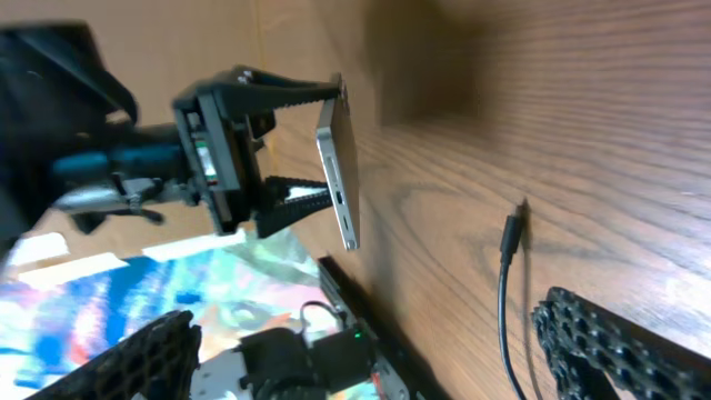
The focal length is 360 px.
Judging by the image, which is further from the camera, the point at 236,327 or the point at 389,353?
the point at 236,327

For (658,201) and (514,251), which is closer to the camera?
(658,201)

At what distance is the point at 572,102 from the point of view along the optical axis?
0.169 metres

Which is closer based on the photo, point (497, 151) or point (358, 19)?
point (497, 151)

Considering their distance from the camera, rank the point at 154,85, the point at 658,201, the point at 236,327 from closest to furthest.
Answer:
1. the point at 658,201
2. the point at 154,85
3. the point at 236,327

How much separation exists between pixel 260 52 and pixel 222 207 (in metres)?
0.654

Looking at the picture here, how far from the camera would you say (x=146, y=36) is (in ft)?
2.452

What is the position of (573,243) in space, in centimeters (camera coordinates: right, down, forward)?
(11.4, 2.3, 18.4)

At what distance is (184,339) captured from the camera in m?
0.096

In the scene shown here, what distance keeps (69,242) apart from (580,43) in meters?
0.981

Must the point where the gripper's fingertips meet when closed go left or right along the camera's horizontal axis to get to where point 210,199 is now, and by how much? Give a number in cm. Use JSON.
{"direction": "left", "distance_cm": 9.3}

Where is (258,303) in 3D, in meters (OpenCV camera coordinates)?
(-0.269, 0.301, 1.027)

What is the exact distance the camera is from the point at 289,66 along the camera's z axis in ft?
1.975

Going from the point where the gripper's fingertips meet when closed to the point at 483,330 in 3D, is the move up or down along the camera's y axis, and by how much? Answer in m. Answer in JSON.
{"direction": "down", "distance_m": 0.062}

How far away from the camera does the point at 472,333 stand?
278 millimetres

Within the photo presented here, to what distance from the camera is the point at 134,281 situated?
918 millimetres

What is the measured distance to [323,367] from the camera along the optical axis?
0.396 metres

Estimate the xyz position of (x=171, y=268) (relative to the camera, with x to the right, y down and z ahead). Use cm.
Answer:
(-47.2, 18.3, 93.8)

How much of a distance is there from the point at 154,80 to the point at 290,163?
1.180 ft

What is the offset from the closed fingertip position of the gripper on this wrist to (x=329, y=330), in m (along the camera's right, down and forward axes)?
(-0.030, 0.141, 0.385)

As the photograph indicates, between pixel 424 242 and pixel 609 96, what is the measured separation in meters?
0.189

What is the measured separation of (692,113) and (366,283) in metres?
0.382

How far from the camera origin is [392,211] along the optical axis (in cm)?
36.1

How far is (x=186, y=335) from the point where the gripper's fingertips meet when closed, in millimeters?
45

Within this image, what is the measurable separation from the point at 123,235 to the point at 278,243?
37.5 cm

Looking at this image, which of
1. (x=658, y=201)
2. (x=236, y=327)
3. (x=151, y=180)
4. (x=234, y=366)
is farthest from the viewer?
(x=236, y=327)

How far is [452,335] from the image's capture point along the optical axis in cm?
30.3
